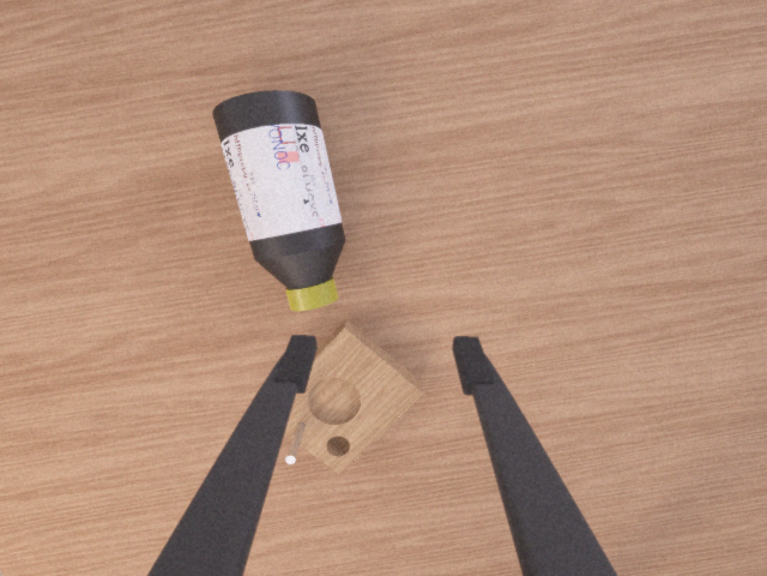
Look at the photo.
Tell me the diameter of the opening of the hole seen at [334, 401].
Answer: 0.037 metres
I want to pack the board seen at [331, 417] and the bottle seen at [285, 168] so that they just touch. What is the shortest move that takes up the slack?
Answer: 0.023 metres
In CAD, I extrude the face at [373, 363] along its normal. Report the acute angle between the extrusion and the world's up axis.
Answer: 1 deg
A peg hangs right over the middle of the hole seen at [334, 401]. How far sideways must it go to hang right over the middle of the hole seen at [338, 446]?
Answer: 0.037 metres
